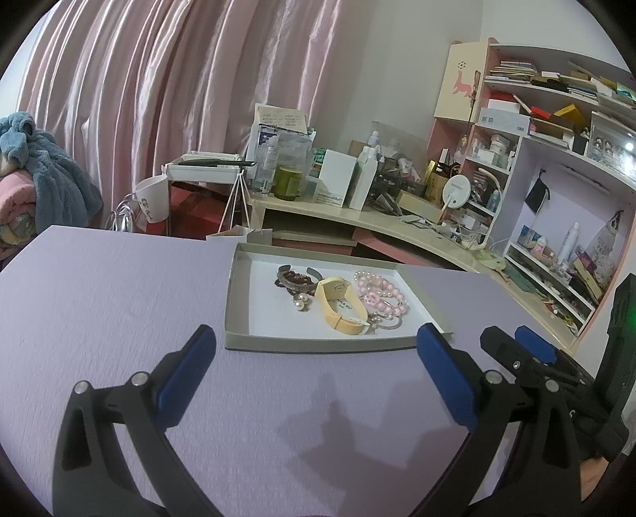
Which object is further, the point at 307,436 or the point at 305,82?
the point at 305,82

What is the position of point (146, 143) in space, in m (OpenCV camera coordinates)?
(-0.670, -0.457, 0.707)

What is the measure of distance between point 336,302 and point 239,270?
0.485ft

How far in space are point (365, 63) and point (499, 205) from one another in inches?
34.66

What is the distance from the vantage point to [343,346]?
0.252 m

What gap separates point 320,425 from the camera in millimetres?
177

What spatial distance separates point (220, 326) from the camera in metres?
0.248

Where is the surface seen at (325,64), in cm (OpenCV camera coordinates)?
(3.3, -78.9, 75.5)

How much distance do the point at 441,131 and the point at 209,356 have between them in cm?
149.6

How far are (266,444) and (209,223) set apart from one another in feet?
2.003

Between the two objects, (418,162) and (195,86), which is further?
(418,162)

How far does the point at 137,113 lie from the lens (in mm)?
622

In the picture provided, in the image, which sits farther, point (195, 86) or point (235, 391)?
point (195, 86)

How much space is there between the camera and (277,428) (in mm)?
165

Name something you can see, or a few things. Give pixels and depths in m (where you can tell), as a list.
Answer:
- white cart (206, 168): 0.558 m
- lilac table (99, 298)
- dark cuff bracelet (293, 276)
- yellow band (338, 308)
- shallow grey cardboard tray (318, 343): 0.240 m

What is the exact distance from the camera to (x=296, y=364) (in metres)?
0.232

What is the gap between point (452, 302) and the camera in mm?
429

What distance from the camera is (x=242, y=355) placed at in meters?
0.224
